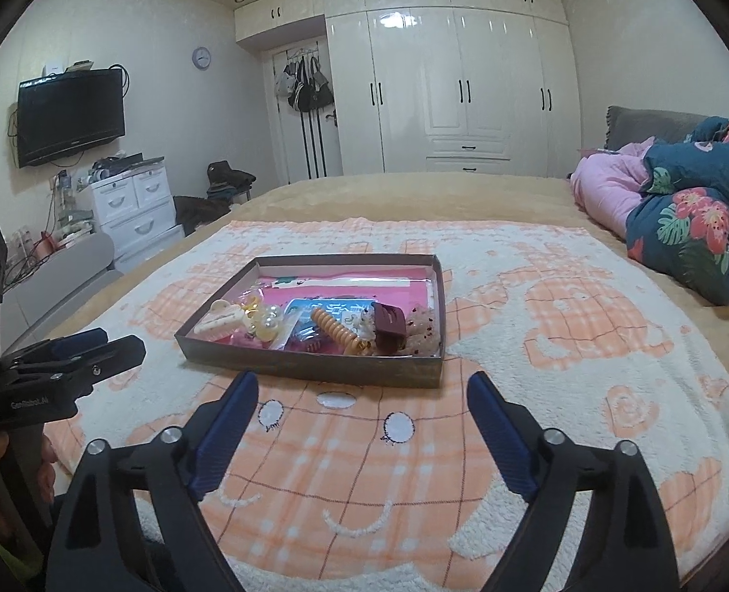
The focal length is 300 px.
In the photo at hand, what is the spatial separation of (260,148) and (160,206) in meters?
1.957

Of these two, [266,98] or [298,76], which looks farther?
[266,98]

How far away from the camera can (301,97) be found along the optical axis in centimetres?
273.0

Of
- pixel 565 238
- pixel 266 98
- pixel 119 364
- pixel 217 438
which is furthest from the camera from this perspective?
pixel 266 98

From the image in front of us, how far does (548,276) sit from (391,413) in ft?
1.139

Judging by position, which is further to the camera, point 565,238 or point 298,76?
point 298,76

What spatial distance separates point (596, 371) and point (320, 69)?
3.542 m

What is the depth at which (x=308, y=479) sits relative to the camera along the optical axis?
18.4 cm

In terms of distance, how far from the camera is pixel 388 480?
180 millimetres

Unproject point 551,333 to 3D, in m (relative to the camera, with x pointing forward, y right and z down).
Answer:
(0.298, 0.221, 0.044)

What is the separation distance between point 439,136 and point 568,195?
5.353 feet

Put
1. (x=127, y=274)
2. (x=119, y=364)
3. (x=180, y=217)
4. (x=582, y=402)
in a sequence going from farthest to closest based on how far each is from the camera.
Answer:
(x=180, y=217) → (x=127, y=274) → (x=582, y=402) → (x=119, y=364)

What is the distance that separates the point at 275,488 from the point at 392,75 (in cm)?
291.1

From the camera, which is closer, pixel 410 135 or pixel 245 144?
pixel 410 135

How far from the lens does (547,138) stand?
209.5 centimetres

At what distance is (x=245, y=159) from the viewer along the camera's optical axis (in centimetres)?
269.7

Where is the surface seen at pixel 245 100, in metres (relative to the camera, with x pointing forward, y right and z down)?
(2.490, -1.276, -2.112)

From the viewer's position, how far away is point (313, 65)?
8.307 feet

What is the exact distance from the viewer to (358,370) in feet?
0.868

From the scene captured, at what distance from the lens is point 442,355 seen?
0.246 m

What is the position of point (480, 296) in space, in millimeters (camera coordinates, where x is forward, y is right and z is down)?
(383, 157, 0)

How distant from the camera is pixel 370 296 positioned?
1.347 ft

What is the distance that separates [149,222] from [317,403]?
1.650 metres
